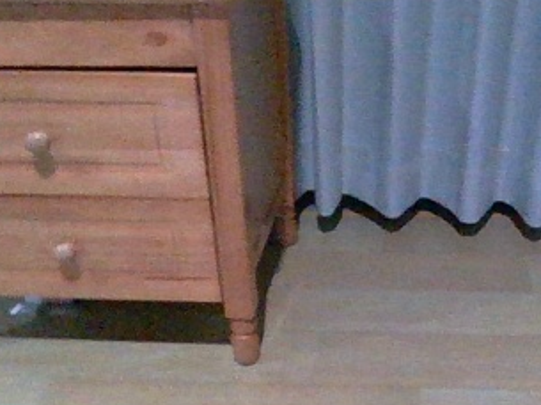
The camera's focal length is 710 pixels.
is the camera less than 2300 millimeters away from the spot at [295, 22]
yes
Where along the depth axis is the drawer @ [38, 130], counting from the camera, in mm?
843
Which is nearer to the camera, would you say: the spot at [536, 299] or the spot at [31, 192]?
spot at [31, 192]
